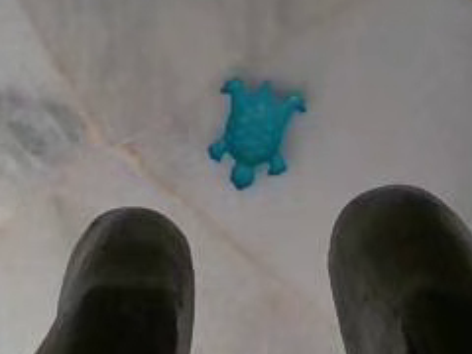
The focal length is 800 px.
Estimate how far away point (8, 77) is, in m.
0.657
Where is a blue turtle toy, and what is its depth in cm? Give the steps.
Position in the image: (254, 128)
Opposite edges: (235, 186), (269, 81)
Span in pixels = sqrt((269 - 235)**2 + (186 - 81)**2) = 110 px
Real span ~ 8.7 cm
Depth = focal length * real span / span in pixels = 800 * 8.7 / 110 = 63.3 cm
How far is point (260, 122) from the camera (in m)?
0.631
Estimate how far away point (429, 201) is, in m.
0.094
